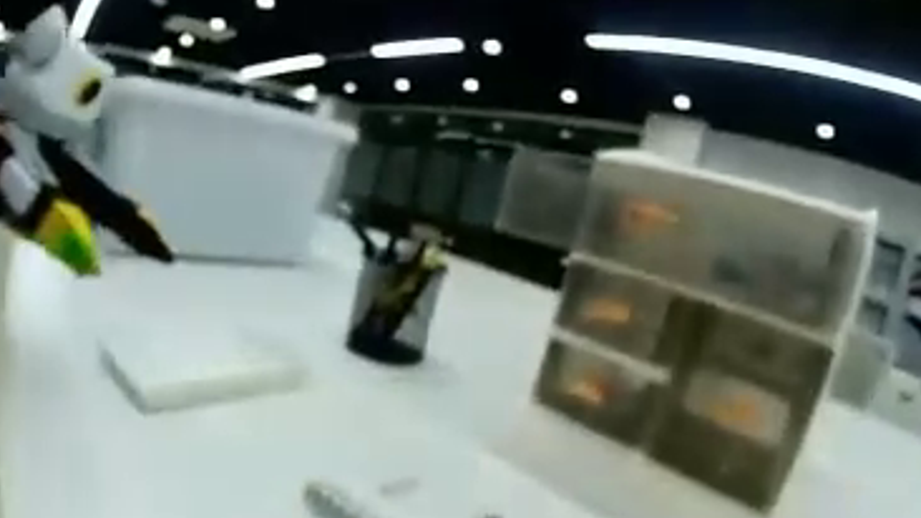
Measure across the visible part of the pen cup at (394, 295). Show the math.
Real size ≈ 7.9 cm
Opposite edges: (355, 287), (437, 304)
Apparent size = √((437 - 355)² + (304 - 287)²) = 84 px
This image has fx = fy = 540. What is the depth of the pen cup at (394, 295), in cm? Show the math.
Distance from the camera = focal length · real size / apparent size = 540 · 7.9 / 84 = 50.8 cm
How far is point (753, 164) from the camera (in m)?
4.88
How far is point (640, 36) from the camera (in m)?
3.58
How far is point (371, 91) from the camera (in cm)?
568.5
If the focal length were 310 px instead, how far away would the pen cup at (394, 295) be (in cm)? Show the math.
Distance from the camera = focal length · real size / apparent size = 310 · 7.9 / 84 = 29.2 cm
